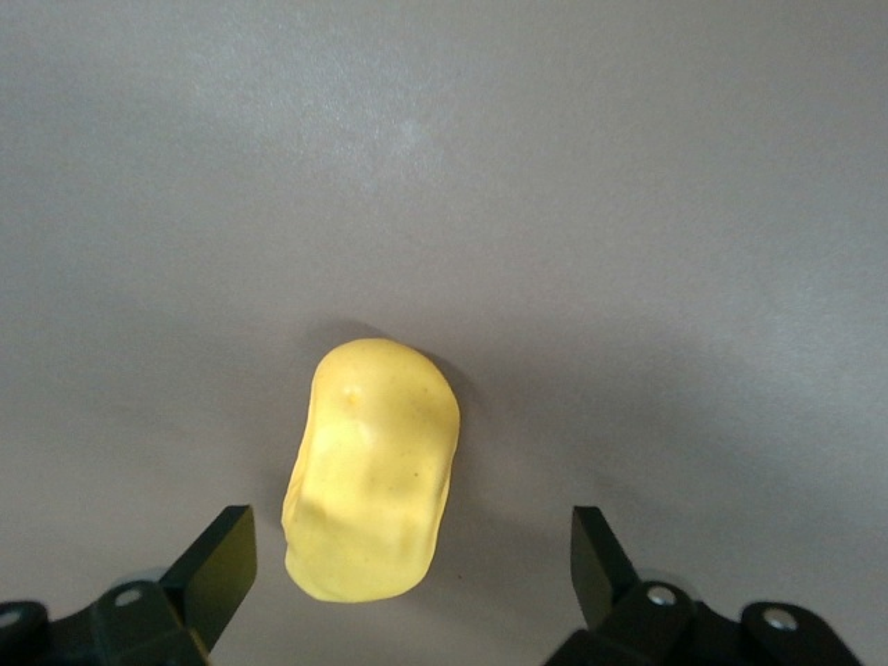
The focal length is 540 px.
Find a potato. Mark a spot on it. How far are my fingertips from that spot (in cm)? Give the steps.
Where the fingertips would meet: pixel (414, 542), depth: about 16.4 cm
Potato: pixel (365, 500), depth: about 16.1 cm
Forward = object depth - fingertip depth = 16.1 - 16.4 = -0.3 cm
Right of the fingertips: about -1.5 cm
Down from the fingertips: about -1.4 cm
Straight-line distance = sqrt(forward^2 + right^2 + down^2) = sqrt((-0.3)^2 + (-1.5)^2 + (-1.4)^2) = 2.1 cm
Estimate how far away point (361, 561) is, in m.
0.165
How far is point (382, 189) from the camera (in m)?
0.179
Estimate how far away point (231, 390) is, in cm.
19.4
